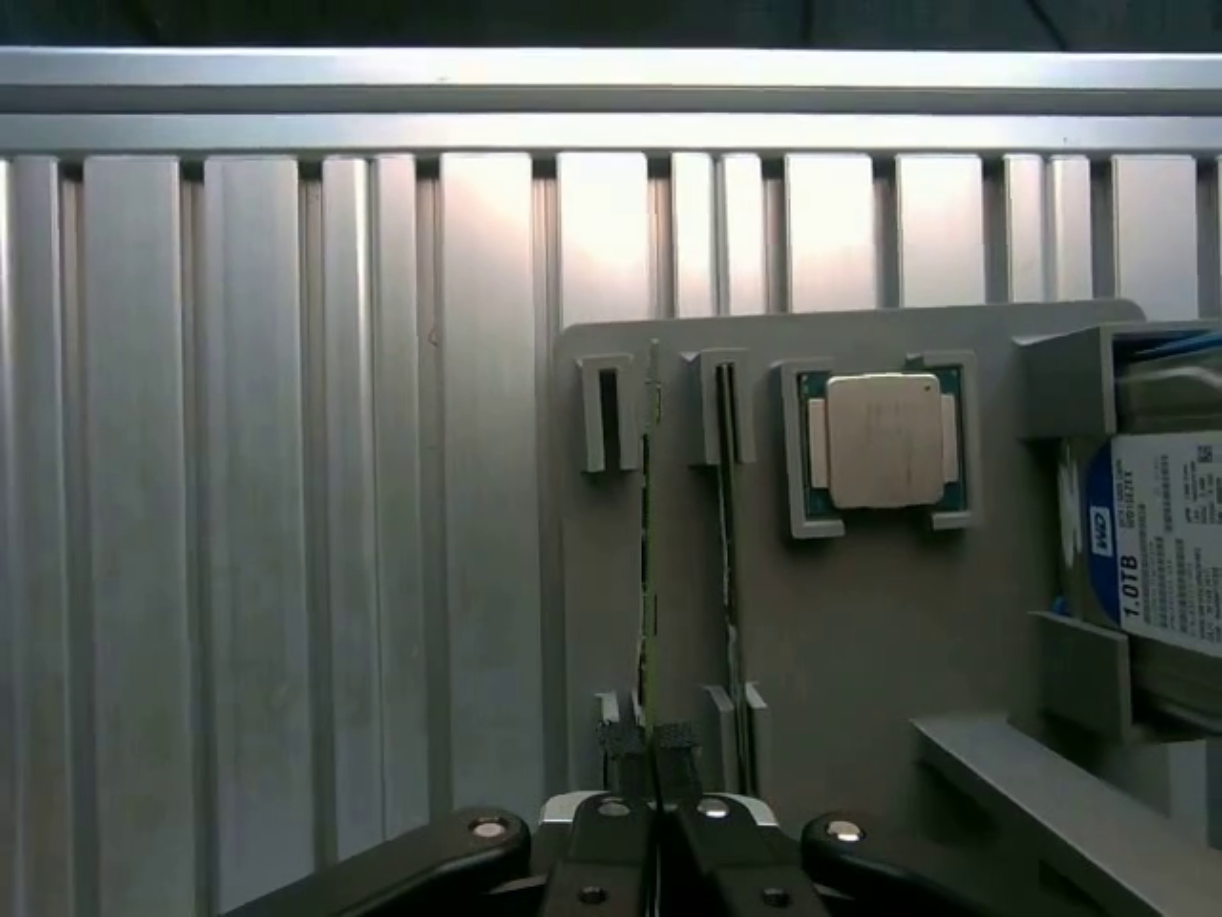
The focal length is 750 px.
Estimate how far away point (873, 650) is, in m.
0.256
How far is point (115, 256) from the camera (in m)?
0.250
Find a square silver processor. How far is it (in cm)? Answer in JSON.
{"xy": [884, 415], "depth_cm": 24.2}
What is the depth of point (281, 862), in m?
0.252
